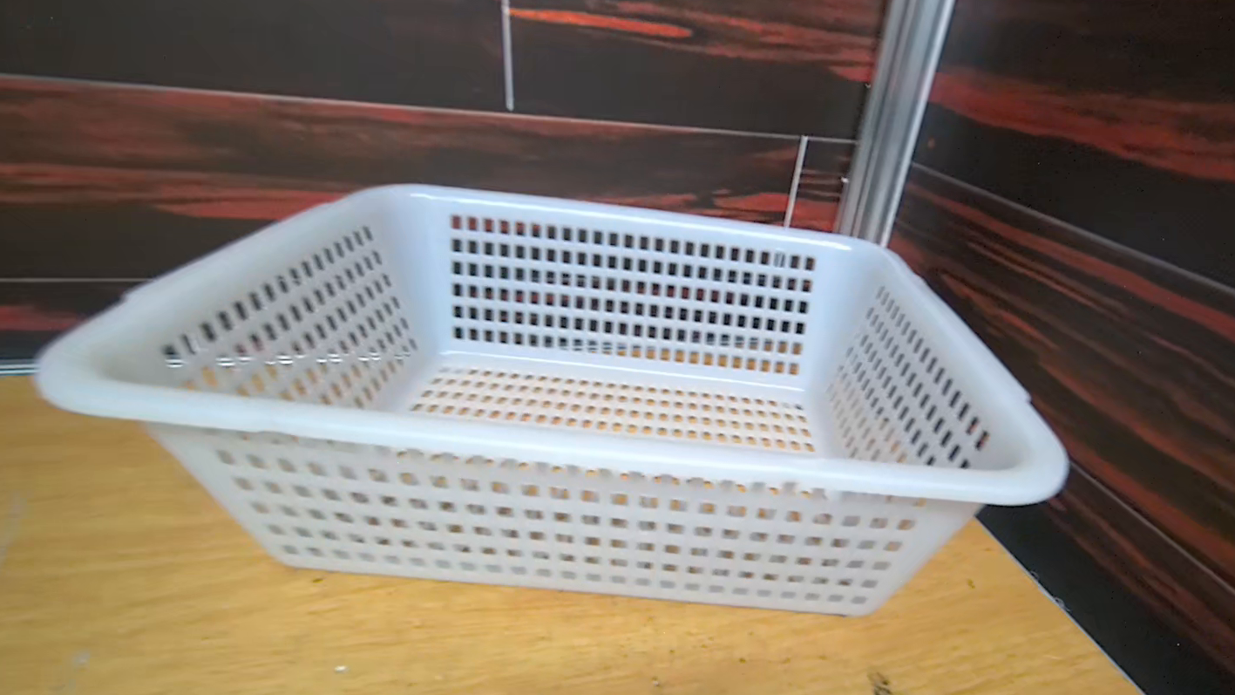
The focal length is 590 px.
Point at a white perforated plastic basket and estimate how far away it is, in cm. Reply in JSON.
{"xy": [563, 540], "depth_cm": 23.0}
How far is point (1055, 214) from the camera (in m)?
0.34
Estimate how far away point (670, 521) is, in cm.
21.6
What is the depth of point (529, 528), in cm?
22.3
